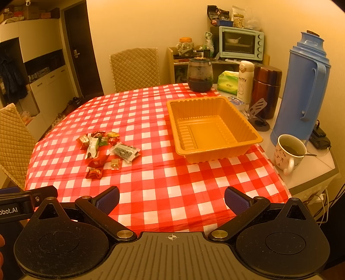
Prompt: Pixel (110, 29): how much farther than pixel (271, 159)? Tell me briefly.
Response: The front-to-back separation from pixel (271, 159) back to pixel (110, 29) is 774mm.

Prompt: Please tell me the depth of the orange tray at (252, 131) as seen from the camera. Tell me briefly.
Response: The orange tray at (252, 131) has a depth from the camera of 380mm.

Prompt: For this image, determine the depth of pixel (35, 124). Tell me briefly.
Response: The camera is separated from pixel (35, 124) by 1698mm.

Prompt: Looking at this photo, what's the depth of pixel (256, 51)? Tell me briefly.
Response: The distance between the lens and pixel (256, 51) is 1125mm.

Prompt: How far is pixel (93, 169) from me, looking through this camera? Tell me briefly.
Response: Looking through the camera, pixel (93, 169) is about 384mm away.

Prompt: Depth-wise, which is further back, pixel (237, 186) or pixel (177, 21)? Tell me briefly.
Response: Checking pixel (237, 186) against pixel (177, 21), the farther from the camera turns out to be pixel (177, 21).

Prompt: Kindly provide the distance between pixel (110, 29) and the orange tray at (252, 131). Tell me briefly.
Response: The actual distance between pixel (110, 29) and the orange tray at (252, 131) is close to 1577mm.

